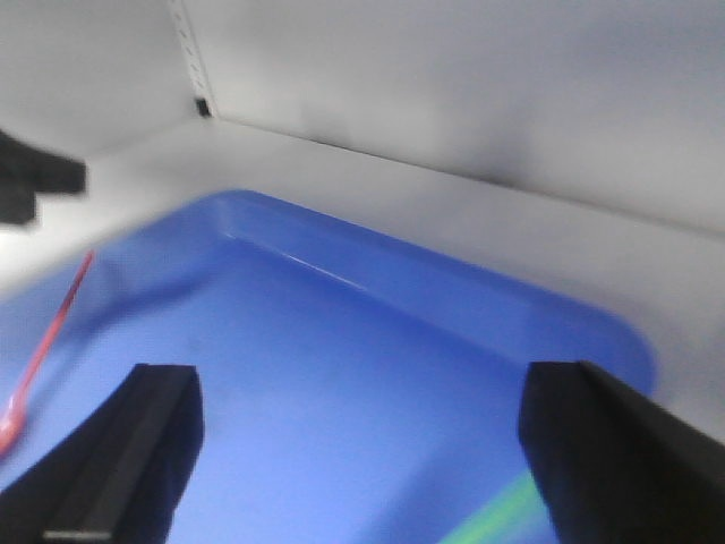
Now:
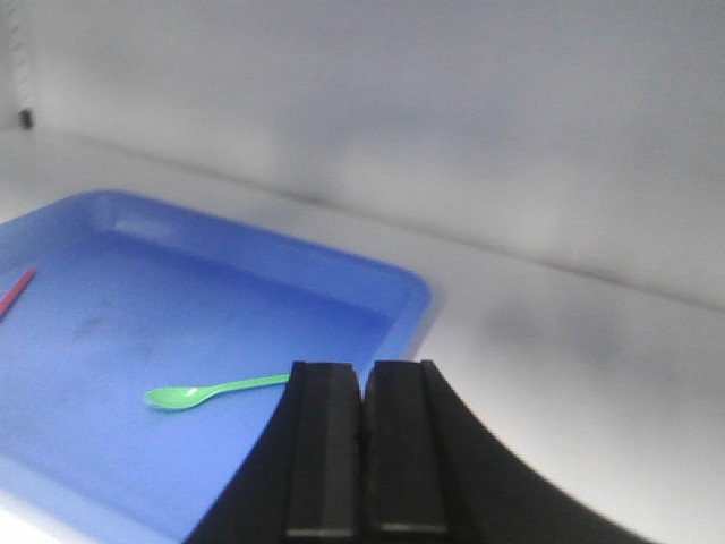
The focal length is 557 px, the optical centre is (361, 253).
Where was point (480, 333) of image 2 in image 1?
out of view
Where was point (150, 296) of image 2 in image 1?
[245, 336]
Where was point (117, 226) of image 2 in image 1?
[237, 233]
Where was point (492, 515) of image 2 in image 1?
on the gripper
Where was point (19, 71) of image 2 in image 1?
[189, 58]
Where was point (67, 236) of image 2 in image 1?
[184, 248]
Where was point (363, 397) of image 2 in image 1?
on the gripper
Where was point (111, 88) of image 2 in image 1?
[265, 63]
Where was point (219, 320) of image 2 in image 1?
[319, 382]
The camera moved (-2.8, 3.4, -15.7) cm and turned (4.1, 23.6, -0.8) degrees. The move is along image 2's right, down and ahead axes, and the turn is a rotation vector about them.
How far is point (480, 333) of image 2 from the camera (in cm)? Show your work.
In image 1: out of view, so can't triangulate
Depth ≈ 41.0 cm
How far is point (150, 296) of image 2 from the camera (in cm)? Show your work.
In image 1: (245, 336)
Lens distortion: small
With the camera's turn undone = (245, 336) rotated by (-4.1, -23.6, 0.8) degrees = (-41, 395)
Parallax in x = -41 - 150 = -191 px
Pixels from centre = -41 - 361 = -402 px
Depth = (focal length * move right - pixels from centre * move ahead) / parallax = (557 * (-2.8) - (-402) * (-15.7)) / (-191) = (-1559.6 - 6311.4) / (-191) = -7871 / (-191) = 41.2 cm
